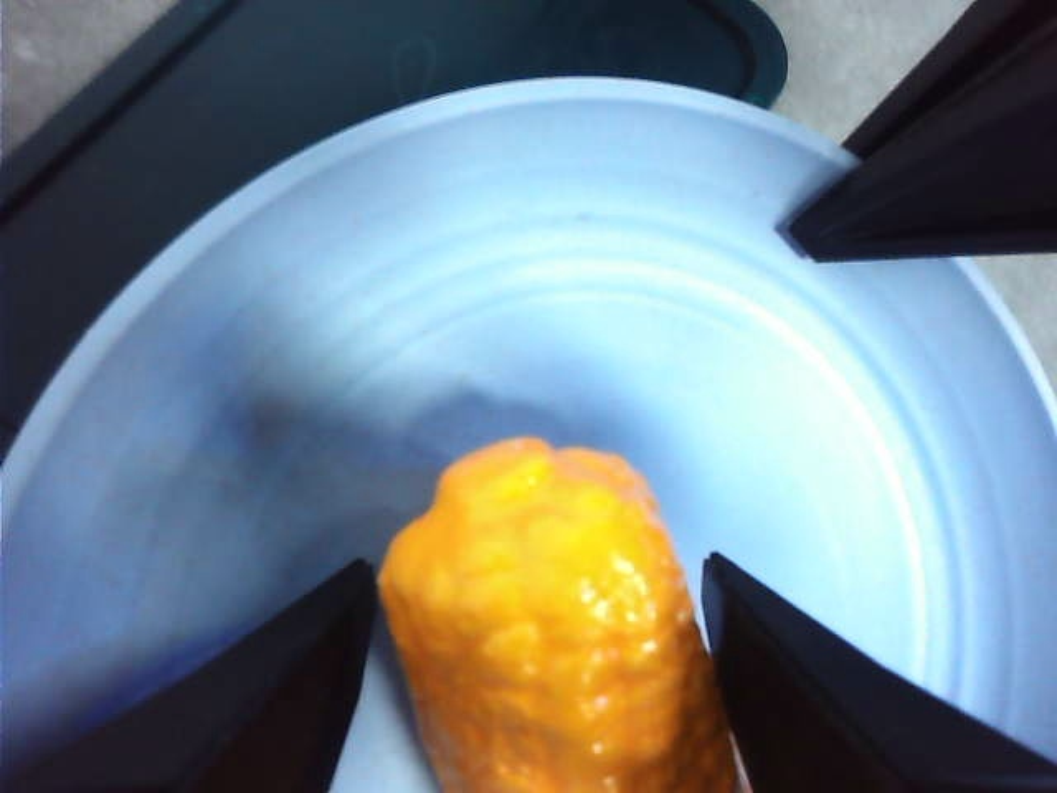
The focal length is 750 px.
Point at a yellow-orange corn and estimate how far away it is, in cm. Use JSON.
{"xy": [554, 636], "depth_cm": 10.0}
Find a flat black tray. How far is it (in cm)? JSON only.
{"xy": [331, 83], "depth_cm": 24.1}
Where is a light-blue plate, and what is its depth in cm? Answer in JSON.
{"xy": [661, 298], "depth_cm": 14.9}
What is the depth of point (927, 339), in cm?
14.5
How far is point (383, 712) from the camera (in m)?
0.13
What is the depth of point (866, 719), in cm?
7.5
